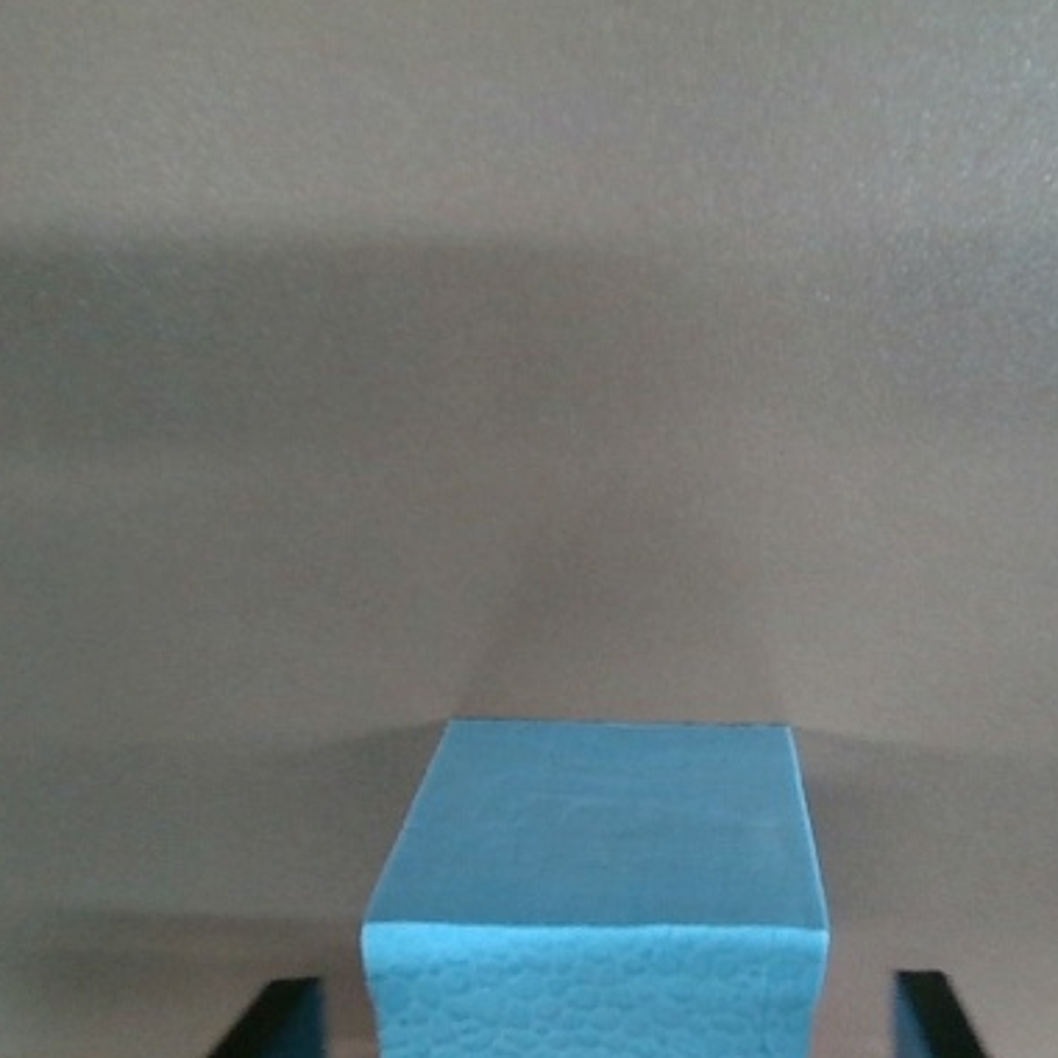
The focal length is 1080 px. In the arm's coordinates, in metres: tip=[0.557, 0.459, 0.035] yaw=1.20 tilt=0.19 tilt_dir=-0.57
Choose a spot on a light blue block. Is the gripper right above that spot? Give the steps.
Light blue block: at (597, 925)
Going straight down, the gripper lands at: (609, 1003)
Offset right in the image ≈ 0.002 m
Offset up in the image ≈ 0.031 m
Image right, in the arm's axes = (cos(yaw), sin(yaw)) = (cos(1.20), sin(1.20)) = (0.362, 0.932)
Image up, in the arm's axes = (-sin(yaw), cos(yaw)) = (-0.932, 0.362)
Move = offset right × image right + offset up × image up = 0.002 × (0.362, 0.932) + 0.031 × (-0.932, 0.362) = (-0.028, 0.013) m
New position = tip + move = (0.557, 0.459) + (-0.028, 0.013) = (0.529, 0.472) m
Length of the move = √((-0.028)² + 0.013²) = 0.031 m
Lined up (within 0.02 m)? 0.031 ≥ 0.02, so no
